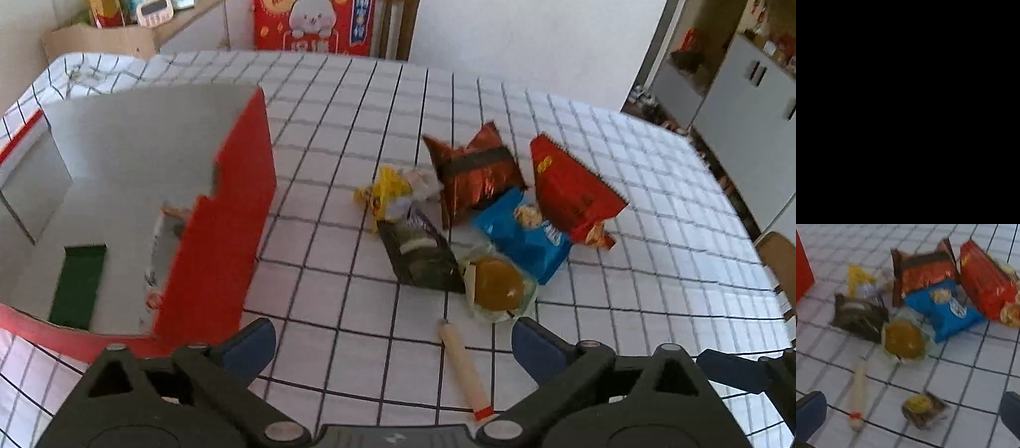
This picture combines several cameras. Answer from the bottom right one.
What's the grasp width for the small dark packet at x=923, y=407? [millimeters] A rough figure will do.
32
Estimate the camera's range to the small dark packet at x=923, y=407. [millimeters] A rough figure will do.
228
